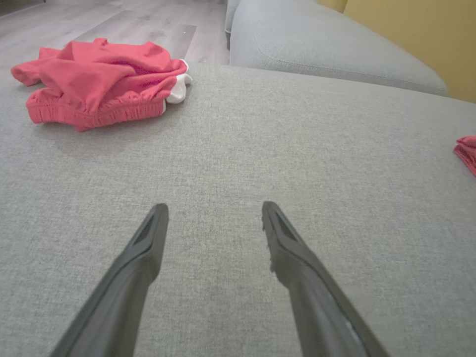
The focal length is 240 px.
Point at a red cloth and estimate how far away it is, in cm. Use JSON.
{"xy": [108, 81], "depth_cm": 19.7}
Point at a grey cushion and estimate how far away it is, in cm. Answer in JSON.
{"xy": [27, 196], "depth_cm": 17.5}
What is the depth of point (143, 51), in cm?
30.1
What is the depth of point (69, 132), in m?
0.226
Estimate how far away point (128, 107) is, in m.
0.214
